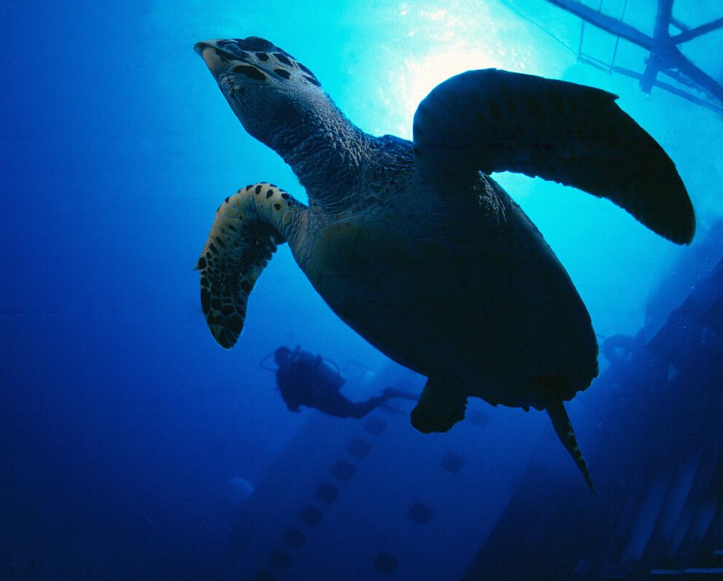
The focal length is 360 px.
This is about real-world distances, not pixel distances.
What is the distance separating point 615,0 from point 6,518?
63.6 ft

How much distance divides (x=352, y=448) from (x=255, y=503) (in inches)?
177

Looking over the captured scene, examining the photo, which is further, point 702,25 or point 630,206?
point 702,25

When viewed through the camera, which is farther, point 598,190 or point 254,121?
point 254,121

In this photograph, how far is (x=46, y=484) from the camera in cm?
1691

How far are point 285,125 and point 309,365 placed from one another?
6714 mm

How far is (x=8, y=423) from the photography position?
1561cm

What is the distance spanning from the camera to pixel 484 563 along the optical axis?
5.84 metres

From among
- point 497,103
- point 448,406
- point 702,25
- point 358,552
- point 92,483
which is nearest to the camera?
point 497,103

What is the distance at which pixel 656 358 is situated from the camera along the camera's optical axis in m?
5.25

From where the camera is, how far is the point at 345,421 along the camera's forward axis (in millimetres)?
8667

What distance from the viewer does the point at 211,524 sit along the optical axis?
15096 mm

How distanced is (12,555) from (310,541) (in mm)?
9551

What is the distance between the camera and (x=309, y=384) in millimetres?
7633

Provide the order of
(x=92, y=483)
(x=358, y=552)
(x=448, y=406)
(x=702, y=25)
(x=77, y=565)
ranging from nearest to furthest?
(x=448, y=406), (x=702, y=25), (x=358, y=552), (x=77, y=565), (x=92, y=483)

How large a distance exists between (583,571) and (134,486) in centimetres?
2197

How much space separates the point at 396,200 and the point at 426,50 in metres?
6.37

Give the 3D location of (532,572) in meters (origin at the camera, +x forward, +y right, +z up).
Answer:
(5.42, 2.56, -4.22)

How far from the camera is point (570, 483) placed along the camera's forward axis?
6220mm

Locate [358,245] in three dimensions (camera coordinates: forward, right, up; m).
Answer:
(1.19, -0.01, 0.15)

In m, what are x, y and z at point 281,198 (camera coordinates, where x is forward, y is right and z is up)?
(1.48, -0.33, 0.38)

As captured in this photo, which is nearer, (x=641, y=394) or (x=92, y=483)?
(x=641, y=394)

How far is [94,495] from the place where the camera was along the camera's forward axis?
1723 centimetres
